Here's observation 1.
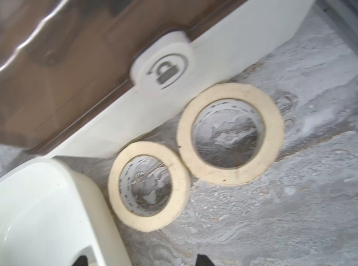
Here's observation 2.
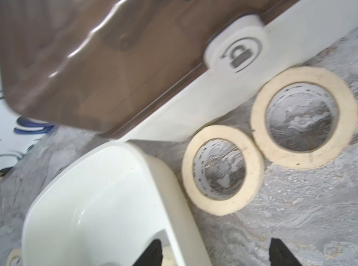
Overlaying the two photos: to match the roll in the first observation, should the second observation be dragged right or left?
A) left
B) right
A
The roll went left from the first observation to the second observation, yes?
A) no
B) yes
A
